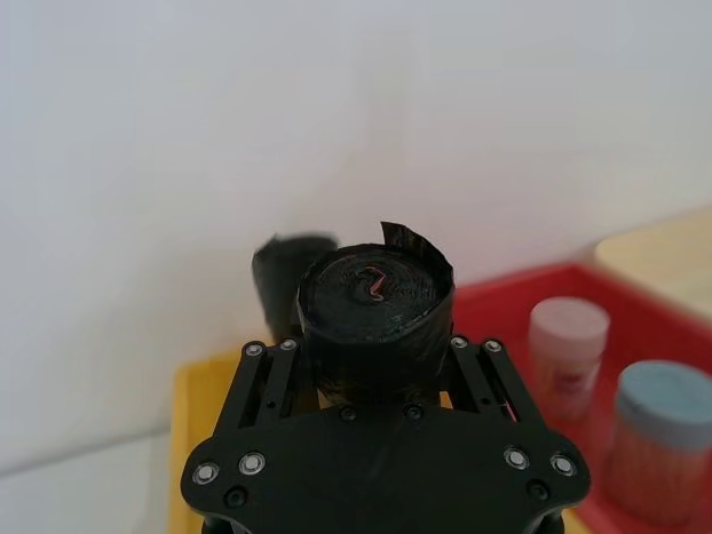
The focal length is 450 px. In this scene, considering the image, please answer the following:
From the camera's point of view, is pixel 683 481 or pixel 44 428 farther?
pixel 44 428

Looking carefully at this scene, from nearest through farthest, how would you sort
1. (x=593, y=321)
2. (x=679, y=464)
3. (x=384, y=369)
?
1. (x=384, y=369)
2. (x=679, y=464)
3. (x=593, y=321)

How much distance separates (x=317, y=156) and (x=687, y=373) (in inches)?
10.59

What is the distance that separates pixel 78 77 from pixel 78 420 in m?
0.253

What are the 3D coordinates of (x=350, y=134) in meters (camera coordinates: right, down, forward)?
(-0.004, -0.095, 0.324)

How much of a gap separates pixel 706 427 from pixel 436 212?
22.2 centimetres

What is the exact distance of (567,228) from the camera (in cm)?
43.1

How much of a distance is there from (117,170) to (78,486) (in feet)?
0.818

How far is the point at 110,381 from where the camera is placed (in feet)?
1.124

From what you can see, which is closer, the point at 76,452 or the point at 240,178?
the point at 240,178

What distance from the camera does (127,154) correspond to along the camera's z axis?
0.904 feet

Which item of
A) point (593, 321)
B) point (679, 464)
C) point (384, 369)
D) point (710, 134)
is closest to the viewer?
point (384, 369)

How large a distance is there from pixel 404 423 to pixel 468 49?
1.030 ft

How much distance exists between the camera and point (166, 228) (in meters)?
0.304

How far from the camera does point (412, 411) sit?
12.0 cm

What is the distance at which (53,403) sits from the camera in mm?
332

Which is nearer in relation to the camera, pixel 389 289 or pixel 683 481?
pixel 389 289

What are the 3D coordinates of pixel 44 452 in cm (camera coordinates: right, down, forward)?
(-24.9, 14.8, 35.3)

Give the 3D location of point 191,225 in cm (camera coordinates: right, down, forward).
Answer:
(-11.3, -2.8, 30.9)

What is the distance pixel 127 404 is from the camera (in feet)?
1.174

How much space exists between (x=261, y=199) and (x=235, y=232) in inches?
1.21

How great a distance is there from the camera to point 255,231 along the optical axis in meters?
0.322

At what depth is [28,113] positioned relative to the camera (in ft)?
0.820
